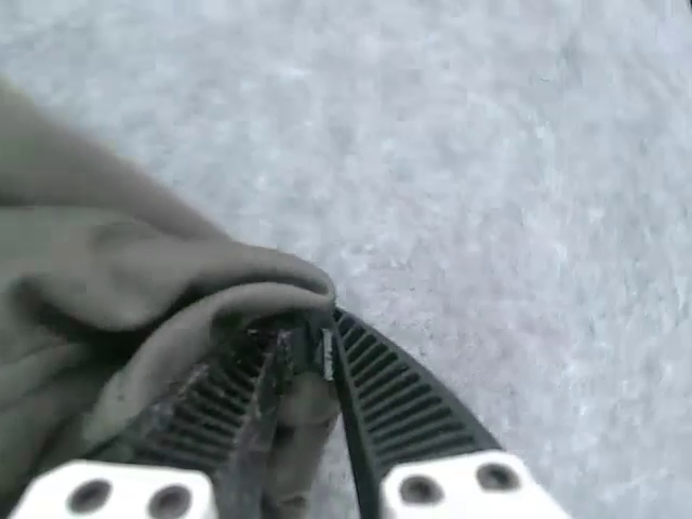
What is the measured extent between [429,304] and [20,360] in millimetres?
109

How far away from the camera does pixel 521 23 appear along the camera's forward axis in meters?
0.17

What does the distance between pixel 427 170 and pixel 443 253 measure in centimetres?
2.7

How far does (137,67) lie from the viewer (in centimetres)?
11.8

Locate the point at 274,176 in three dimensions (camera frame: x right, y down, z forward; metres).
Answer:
(-0.018, -0.021, 0.133)

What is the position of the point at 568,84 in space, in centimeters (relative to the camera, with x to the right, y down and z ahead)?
(8.2, -6.0, 17.7)

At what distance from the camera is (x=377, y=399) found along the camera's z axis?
9.7 cm

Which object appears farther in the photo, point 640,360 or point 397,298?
point 640,360

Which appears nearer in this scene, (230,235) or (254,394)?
(254,394)

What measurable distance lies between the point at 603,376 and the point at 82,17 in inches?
8.09

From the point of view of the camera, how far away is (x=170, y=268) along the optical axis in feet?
0.38

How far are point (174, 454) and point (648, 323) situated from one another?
0.631ft

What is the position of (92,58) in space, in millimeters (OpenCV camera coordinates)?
(-57, -45, 114)

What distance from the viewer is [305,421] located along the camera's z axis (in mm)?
135

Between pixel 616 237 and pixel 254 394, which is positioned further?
pixel 616 237

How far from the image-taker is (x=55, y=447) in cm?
10.3

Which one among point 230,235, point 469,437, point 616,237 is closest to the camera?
point 469,437

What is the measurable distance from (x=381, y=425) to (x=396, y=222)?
7.3 cm

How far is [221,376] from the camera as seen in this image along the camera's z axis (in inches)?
3.97

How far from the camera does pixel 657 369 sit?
7.99 inches

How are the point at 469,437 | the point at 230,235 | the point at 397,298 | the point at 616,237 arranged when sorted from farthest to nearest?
the point at 616,237 → the point at 397,298 → the point at 230,235 → the point at 469,437

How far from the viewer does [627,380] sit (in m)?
0.20
